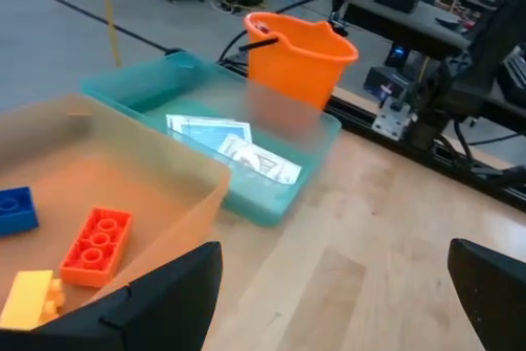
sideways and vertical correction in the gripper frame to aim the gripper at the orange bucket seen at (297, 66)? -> 0.02 meters to the left and 0.06 meters up
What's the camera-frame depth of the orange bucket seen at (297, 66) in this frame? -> 0.43 meters
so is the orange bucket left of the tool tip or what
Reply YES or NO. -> YES
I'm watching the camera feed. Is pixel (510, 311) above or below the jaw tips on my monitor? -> below
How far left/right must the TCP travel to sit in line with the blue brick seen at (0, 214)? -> 0.24 meters to the left
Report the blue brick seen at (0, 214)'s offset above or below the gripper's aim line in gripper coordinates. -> 0.05 meters down
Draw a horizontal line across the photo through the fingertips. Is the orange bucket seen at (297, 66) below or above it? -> above
